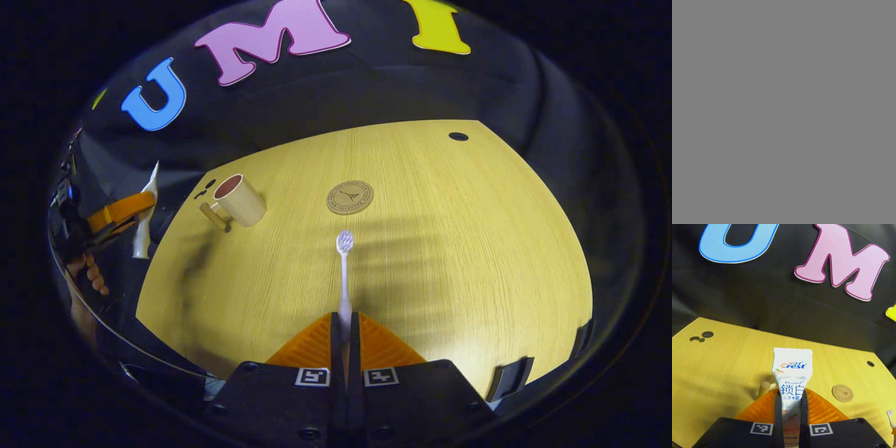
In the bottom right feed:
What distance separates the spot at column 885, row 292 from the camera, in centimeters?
41.4

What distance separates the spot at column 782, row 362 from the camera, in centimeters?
14.4

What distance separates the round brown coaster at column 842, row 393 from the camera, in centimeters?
36.9

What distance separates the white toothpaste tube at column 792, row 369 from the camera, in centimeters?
13.7

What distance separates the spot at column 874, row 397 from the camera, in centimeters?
35.3

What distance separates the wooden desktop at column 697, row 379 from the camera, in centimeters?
28.9

